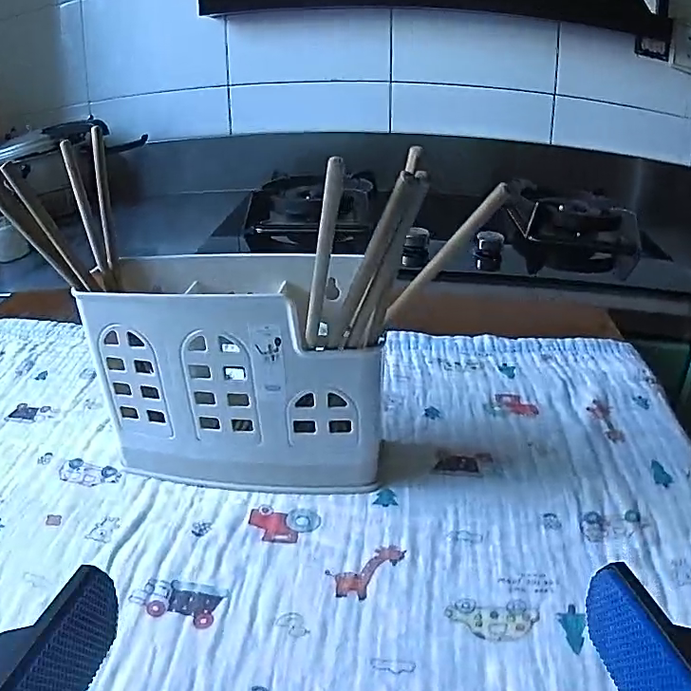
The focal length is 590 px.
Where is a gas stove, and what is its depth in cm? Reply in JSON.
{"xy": [551, 238], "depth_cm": 86.1}
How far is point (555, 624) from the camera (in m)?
0.294
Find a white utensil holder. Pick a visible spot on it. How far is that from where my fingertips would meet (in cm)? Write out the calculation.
Where the fingertips would meet: at (351, 568), depth ≈ 12.9 cm
White utensil holder: at (214, 388), depth ≈ 35.4 cm
Ahead = object depth - fingertip depth = 35.4 - 12.9 = 22.5 cm
Right of the fingertips ≈ -8.2 cm
Down from the fingertips ≈ -4.8 cm
Distance = sqrt(ahead^2 + right^2 + down^2) = sqrt(22.5^2 + (-8.2)^2 + (-4.8)^2) = 24.4 cm
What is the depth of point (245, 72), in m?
1.036
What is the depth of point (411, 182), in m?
0.232
